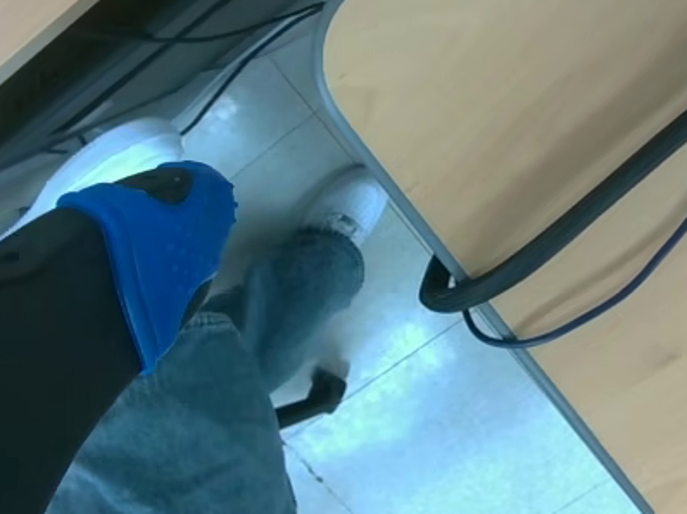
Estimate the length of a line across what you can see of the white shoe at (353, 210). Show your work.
Physical span ≈ 10.9 cm
Endpoints: (323, 190), (376, 225)
Span in pixels = √((376 - 323)² + (225 - 190)²) = 64 px
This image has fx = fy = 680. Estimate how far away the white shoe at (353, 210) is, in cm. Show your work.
Depth = focal length × physical span / span in pixels = 680 × 10.9 / 64 = 115.8 cm
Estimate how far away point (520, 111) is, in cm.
38.3
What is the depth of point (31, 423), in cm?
7.5
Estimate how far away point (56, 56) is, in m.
0.551
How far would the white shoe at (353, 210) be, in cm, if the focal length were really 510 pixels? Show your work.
Depth = focal length × physical span / span in pixels = 510 × 10.9 / 64 = 86.9 cm
